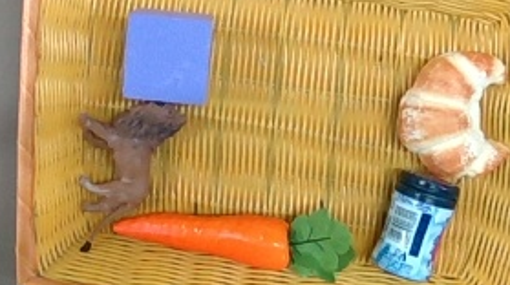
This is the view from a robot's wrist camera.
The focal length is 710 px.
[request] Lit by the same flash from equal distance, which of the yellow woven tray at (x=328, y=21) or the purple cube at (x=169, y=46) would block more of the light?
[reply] The yellow woven tray.
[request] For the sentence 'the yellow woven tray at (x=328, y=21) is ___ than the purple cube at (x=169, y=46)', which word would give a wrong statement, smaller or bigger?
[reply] Smaller.
